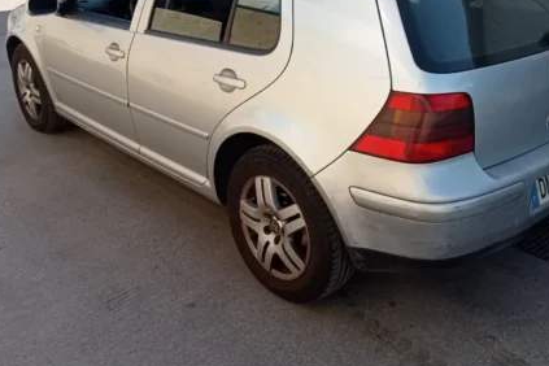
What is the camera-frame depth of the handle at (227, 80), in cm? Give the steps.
Edge pixels: (221, 70), (243, 89)
True span across the view ≈ 11.3 cm
Apparent span = √((243 - 221)² + (89 - 70)²) = 29 px
Focal length ≈ 630 px
Distance = focal length · true span / apparent span = 630 · 11.3 / 29 = 245.5 cm
